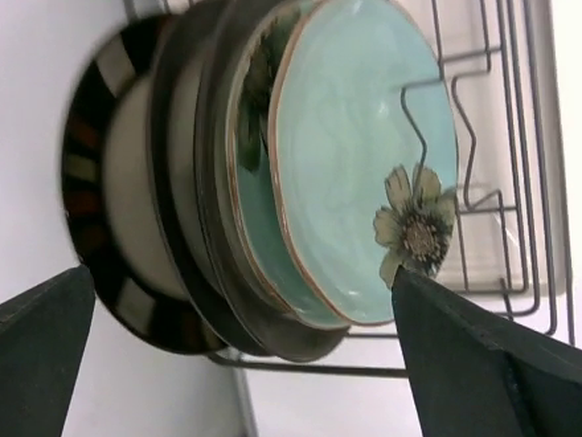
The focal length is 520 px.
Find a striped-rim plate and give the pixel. (95, 215)
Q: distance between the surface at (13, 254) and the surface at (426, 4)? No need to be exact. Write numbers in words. Three hundred seventy-five millimetres.
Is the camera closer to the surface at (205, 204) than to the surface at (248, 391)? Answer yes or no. Yes.
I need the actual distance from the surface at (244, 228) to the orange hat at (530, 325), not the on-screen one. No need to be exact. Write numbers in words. Not in this picture.
